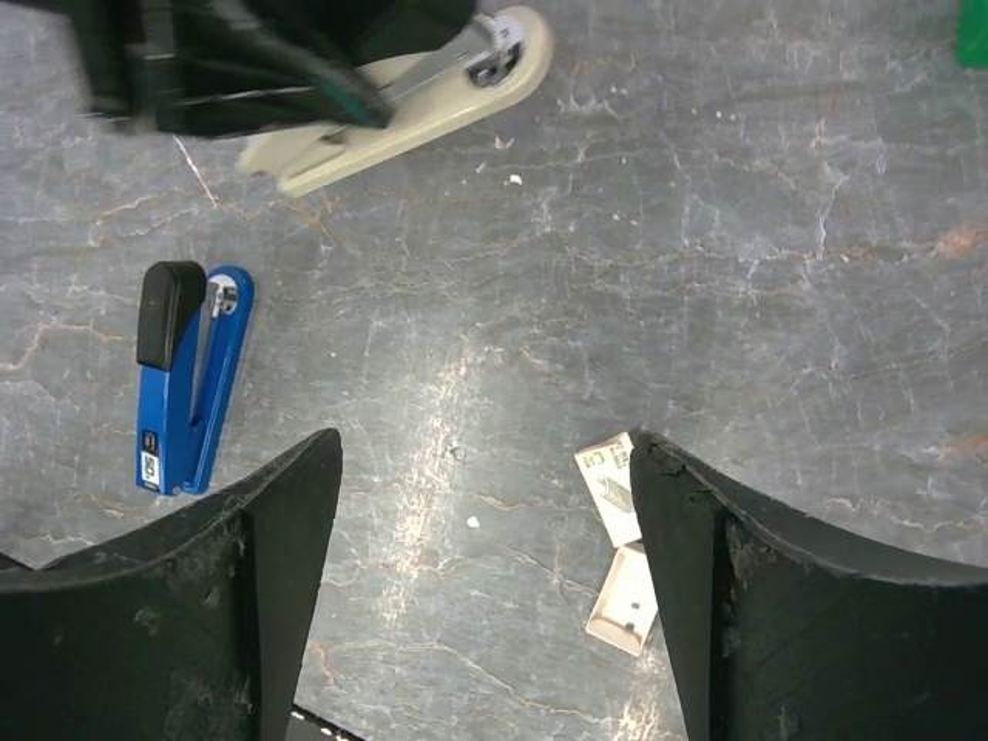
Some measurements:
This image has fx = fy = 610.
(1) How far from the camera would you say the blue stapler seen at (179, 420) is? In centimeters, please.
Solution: ~37.3 cm
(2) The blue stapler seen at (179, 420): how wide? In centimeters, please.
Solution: ~5.4 cm
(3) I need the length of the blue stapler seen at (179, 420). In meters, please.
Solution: ~0.142 m
